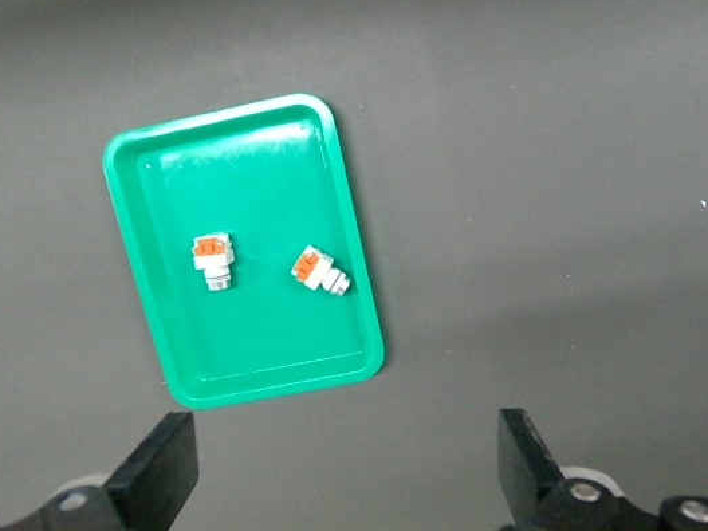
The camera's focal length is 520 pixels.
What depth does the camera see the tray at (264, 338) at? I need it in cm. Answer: 63.9 centimetres
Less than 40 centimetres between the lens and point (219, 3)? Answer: no
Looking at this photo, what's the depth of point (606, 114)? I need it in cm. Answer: 54.8 centimetres
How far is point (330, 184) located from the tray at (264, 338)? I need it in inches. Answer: 8.0 inches
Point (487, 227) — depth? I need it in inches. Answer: 23.1 inches
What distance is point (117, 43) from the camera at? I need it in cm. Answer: 58.2 centimetres
